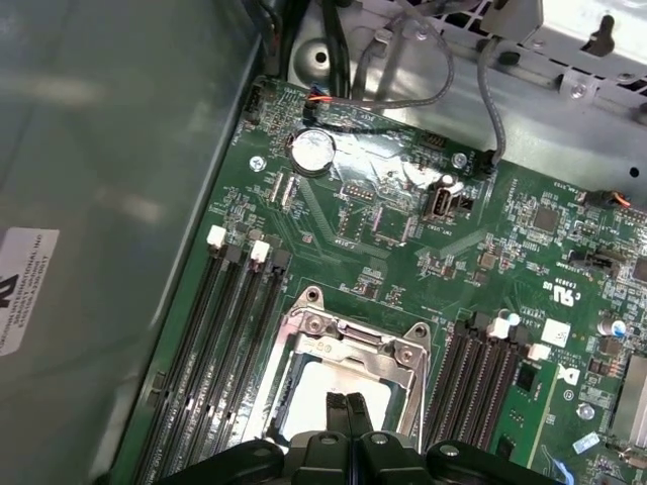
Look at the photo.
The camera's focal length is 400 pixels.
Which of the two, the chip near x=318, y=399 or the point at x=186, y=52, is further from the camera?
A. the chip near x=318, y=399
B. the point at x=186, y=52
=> A
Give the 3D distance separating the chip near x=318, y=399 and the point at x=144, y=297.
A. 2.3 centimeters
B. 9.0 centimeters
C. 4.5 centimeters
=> B
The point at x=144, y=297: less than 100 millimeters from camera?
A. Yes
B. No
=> B
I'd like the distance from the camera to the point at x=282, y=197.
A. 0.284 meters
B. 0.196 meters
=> B
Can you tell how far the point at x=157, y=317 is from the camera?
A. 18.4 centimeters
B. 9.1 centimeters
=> A
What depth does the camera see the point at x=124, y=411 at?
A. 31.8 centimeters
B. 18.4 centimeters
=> B
